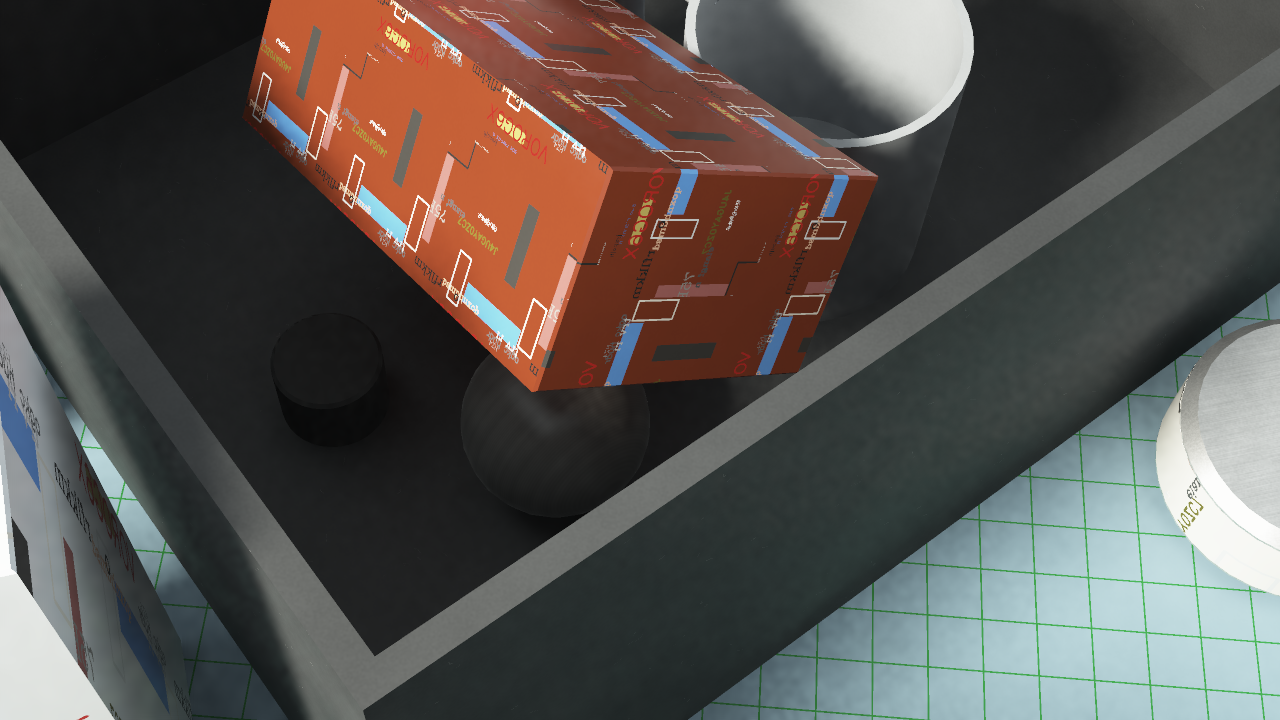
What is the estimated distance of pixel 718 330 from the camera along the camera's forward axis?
45.8cm

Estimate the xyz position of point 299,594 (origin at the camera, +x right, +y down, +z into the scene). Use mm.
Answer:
(-68, 47, 352)

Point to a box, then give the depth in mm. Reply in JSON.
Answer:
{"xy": [565, 182], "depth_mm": 415}

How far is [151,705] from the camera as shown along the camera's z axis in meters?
0.438

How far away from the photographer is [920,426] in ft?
1.465

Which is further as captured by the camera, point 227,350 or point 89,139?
point 89,139

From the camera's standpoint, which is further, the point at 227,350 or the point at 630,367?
the point at 227,350

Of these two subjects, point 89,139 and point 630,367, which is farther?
point 89,139

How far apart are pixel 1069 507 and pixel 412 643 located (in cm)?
27.7

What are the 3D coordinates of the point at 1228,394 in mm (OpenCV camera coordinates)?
(180, 11, 540)

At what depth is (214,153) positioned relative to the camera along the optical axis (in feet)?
2.004

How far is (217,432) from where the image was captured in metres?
0.557

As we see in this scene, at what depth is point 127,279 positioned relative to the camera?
0.584 m

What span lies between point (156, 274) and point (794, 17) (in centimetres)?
22.6

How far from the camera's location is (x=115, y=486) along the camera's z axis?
0.549 metres

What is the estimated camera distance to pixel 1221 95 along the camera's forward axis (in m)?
0.425

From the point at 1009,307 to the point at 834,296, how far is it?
6.13 inches

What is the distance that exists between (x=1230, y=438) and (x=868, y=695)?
0.439 ft
